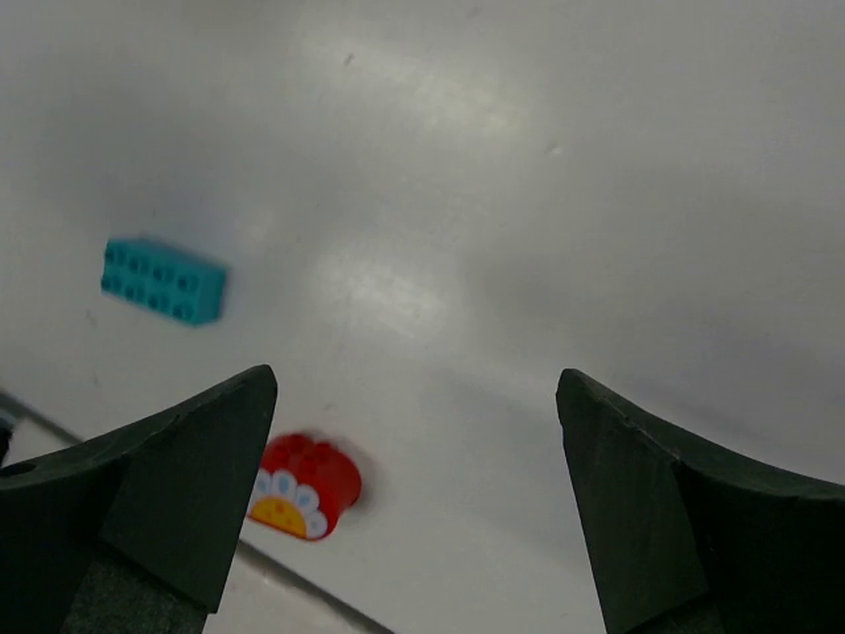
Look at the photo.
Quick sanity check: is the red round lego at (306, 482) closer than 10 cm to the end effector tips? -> No
